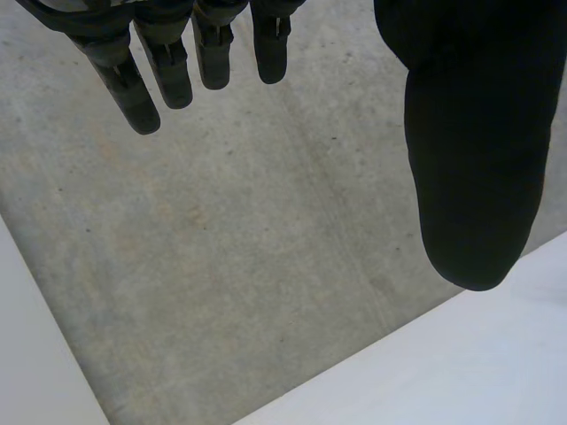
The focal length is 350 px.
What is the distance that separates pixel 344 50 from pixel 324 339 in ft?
2.003

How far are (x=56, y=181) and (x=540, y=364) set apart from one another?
0.841m

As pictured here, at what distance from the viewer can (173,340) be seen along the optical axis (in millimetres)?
679

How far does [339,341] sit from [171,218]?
42.6 cm

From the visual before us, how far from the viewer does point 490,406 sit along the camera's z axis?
435 millimetres

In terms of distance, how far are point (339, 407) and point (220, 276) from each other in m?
0.320

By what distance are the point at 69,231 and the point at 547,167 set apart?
1.039m

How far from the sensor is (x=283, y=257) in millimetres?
712

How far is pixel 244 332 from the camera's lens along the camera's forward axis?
27.47 inches

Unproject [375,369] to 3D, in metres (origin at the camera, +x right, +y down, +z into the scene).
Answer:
(0.167, 0.284, 0.637)

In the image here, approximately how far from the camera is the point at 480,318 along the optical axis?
24.79 inches

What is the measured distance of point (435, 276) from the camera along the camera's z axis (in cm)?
75.6

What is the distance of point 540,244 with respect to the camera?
2.598 ft

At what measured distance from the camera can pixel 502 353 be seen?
51.3 cm

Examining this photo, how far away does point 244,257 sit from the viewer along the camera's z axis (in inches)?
27.58

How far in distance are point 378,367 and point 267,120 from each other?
0.523 metres

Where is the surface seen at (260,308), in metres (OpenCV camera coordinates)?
(-0.047, 0.189, 0.703)

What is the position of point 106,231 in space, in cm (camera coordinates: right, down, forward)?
(-34.1, 3.1, 66.5)
